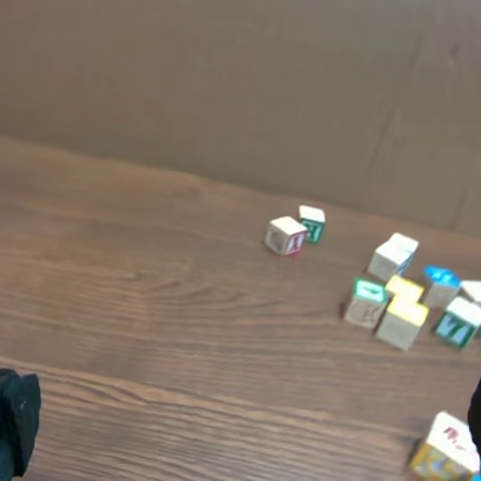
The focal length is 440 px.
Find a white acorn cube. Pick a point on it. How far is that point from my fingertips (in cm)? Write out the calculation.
Where the fingertips would meet: at (233, 395), depth ~ 9.5 cm
White acorn cube: at (365, 309), depth ~ 38.9 cm
Forward = object depth - fingertip depth = 38.9 - 9.5 = 29.4 cm
Right of the fingertips ~ 11.5 cm
Down from the fingertips ~ 2.7 cm
Total distance = sqrt(forward**2 + right**2 + down**2) = sqrt(29.4**2 + 11.5**2 + 2.7**2) = 31.7 cm
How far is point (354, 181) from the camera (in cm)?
61.2
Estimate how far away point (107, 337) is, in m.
0.325
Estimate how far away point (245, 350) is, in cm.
34.1
